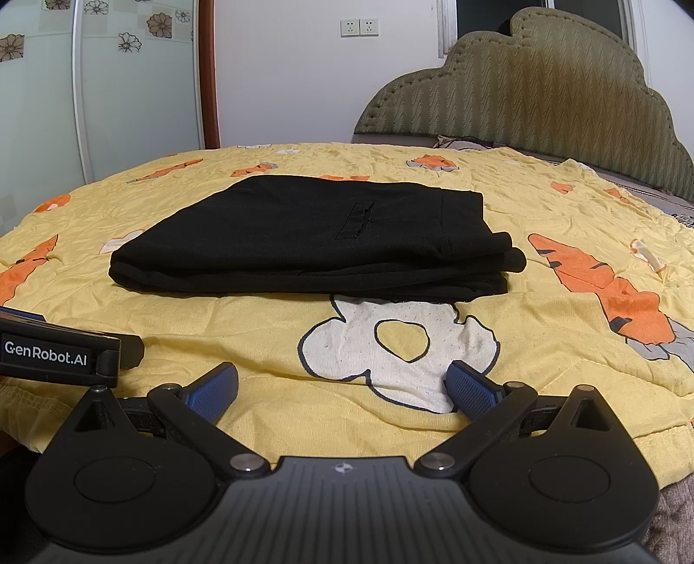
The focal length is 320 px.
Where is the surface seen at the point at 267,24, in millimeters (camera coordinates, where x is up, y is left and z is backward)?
(1311, 375, -1160)

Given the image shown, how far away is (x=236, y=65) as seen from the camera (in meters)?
1.294

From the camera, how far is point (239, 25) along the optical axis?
116.7 centimetres

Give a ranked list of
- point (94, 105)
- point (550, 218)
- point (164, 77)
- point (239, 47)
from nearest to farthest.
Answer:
1. point (550, 218)
2. point (94, 105)
3. point (164, 77)
4. point (239, 47)

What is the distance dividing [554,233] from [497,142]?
1.243m

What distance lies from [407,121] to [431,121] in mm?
109

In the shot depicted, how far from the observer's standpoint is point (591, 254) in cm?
25.5

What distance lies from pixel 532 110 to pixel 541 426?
158.3 centimetres

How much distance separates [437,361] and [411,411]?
0.036 metres

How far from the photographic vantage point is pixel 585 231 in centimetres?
30.7

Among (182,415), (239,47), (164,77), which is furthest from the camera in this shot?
(239,47)

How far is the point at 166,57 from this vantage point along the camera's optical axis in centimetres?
100.9

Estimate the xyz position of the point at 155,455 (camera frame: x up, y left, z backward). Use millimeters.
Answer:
(-33, 38, -52)

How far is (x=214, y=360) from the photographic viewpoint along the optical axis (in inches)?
6.04

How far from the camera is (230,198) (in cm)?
30.8

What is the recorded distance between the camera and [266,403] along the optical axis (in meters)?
0.130

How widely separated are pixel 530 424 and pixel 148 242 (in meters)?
0.246

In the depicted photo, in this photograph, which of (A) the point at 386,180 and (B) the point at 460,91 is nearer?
(A) the point at 386,180

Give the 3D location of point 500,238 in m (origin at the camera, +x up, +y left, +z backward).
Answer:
(0.033, -0.098, -0.185)

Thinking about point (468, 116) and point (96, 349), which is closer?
point (96, 349)

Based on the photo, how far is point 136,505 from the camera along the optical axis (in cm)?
3.7

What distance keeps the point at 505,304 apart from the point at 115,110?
1325 mm

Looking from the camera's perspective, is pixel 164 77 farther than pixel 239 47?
No
